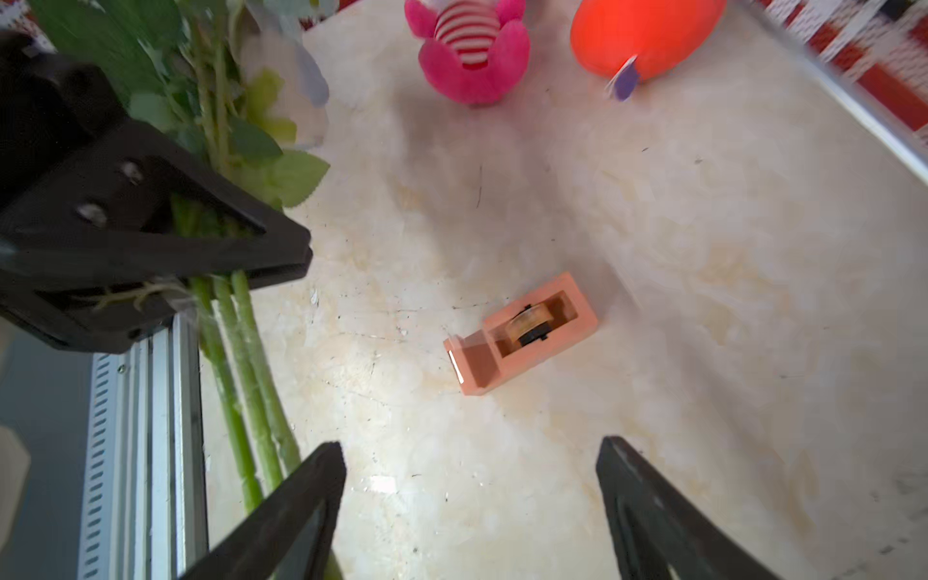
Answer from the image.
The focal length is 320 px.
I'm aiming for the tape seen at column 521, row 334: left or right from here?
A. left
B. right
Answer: B
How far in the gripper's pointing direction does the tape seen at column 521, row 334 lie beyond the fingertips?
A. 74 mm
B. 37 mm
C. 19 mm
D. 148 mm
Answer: D
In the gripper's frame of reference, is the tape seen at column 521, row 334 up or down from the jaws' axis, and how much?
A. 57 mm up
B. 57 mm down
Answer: B
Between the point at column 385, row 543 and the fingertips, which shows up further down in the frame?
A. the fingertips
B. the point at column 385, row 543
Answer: B
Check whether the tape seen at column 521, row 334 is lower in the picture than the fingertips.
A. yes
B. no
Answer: B
